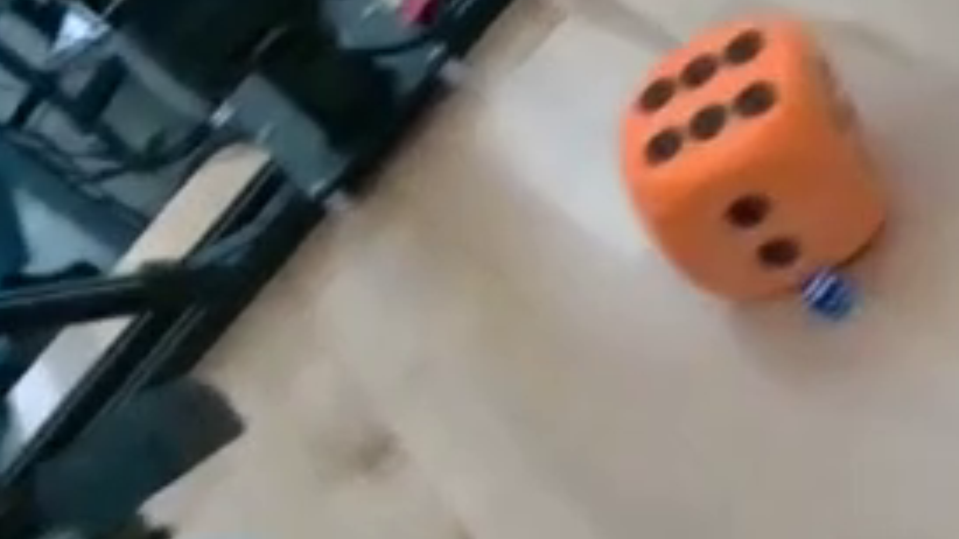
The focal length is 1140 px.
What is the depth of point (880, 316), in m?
0.438
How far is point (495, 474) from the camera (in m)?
0.526
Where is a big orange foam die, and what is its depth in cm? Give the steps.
Position in the image: (750, 176)
Opposite edges: (687, 45), (805, 280)
Apparent size = sqrt((805 - 687)^2 + (280 - 45)^2) = 263 px
True size ≈ 10.3 cm
Depth = focal length * true size / apparent size = 1140 * 10.3 / 263 = 44.6 cm
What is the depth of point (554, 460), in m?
0.507
